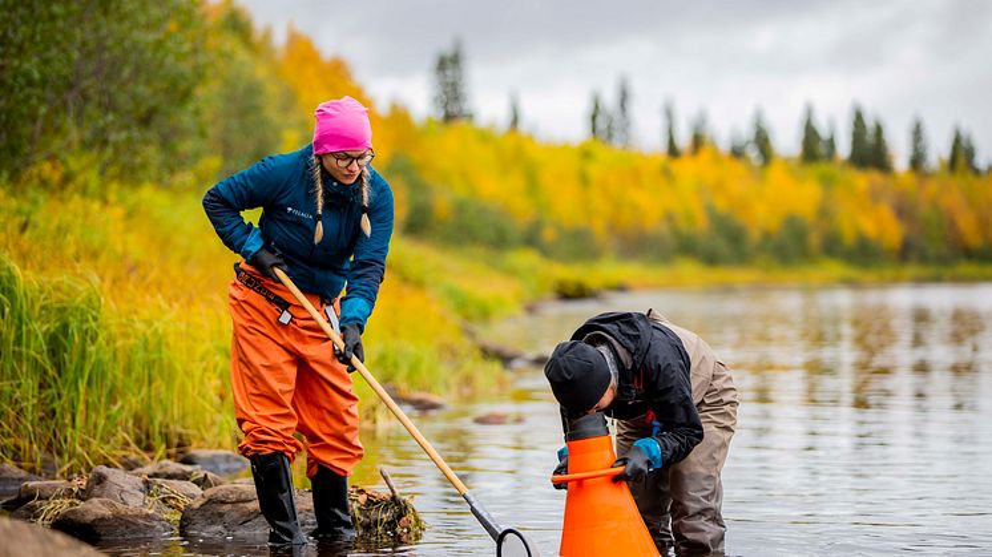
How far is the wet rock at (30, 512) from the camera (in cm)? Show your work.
Edges: (11, 513), (41, 513)
Real span: about 16.2 cm
Span in the image = 41 - 11 = 30 px
Focal length: about 1340 px
Distance from the camera = focal length * real span / span in the image = 1340 * 16.2 / 30 = 723.6 cm
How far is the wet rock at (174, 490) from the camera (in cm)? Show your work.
Edges: (147, 487), (203, 491)
Real span: about 32.9 cm
Span in the image = sqrt((203 - 147)^2 + (491 - 487)^2) = 56 px
Distance from the camera = focal length * real span / span in the image = 1340 * 32.9 / 56 = 787.2 cm
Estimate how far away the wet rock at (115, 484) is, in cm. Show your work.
Edges: (86, 481), (146, 491)
Real span: about 34.0 cm
Span in the image = sqrt((146 - 86)^2 + (491 - 481)^2) = 61 px
Distance from the camera = focal length * real span / span in the image = 1340 * 34.0 / 61 = 746.9 cm
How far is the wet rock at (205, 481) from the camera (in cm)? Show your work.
Edges: (195, 470), (219, 485)
Real span: about 17.6 cm
Span in the image = sqrt((219 - 195)^2 + (485 - 470)^2) = 28 px
Distance from the camera = focal length * real span / span in the image = 1340 * 17.6 / 28 = 842.3 cm
